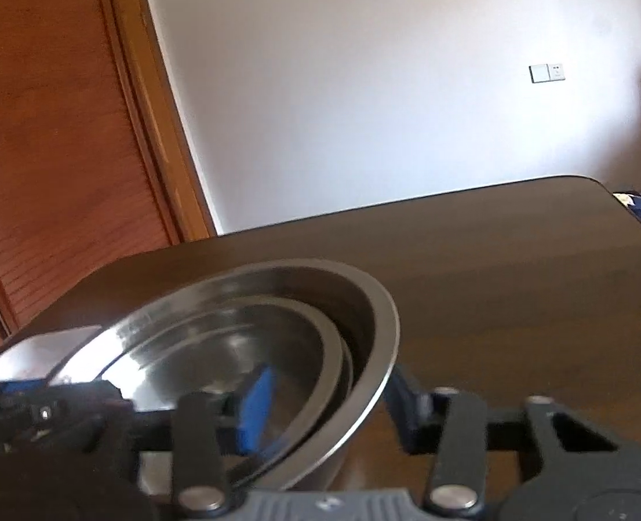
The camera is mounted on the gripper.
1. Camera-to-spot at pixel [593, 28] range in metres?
Its depth is about 1.37 m.
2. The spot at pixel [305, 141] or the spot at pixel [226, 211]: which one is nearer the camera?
The spot at pixel [305, 141], I think.
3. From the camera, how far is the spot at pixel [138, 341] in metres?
0.19 m or so.
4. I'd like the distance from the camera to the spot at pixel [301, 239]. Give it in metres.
Approximately 0.40 m.
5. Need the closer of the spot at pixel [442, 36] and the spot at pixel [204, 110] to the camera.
Should be the spot at pixel [442, 36].
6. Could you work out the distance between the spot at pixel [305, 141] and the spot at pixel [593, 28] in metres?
About 1.49 m.
